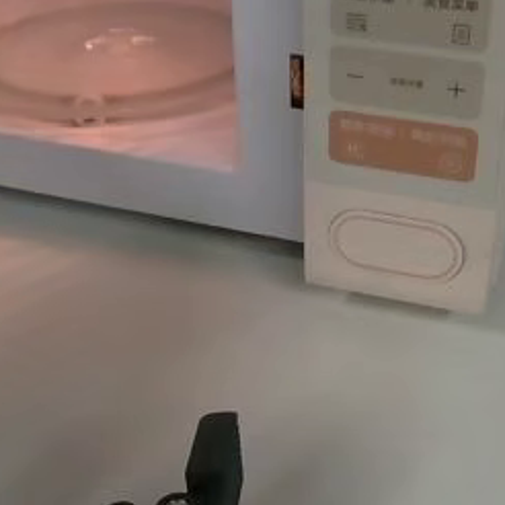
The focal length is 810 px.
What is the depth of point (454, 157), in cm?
31.4
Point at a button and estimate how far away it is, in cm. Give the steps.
Pixel: (399, 249)
Endpoints: (329, 233), (462, 256)
Size in pixels = √((462 − 329)² + (256 − 233)²) = 135 px
Actual size ≈ 5.7 cm
Depth = focal length × actual size / size in pixels = 810 × 5.7 / 135 = 34.2 cm
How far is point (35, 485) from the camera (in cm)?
27.8
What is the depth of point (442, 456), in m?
0.295
